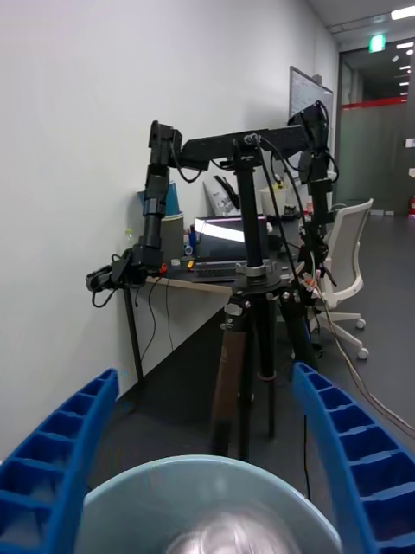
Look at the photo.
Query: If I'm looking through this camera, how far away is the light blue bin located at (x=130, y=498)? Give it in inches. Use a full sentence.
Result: From the viewpoint of this photo, the light blue bin located at (x=130, y=498) is 8.1 inches away.
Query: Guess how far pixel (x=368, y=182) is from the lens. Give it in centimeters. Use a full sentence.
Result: Pixel (x=368, y=182) sits 608.7 centimeters from the camera.
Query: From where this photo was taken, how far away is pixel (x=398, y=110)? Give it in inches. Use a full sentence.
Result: The depth of pixel (x=398, y=110) is 217.3 inches.
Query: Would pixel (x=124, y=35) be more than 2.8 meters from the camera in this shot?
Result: nope
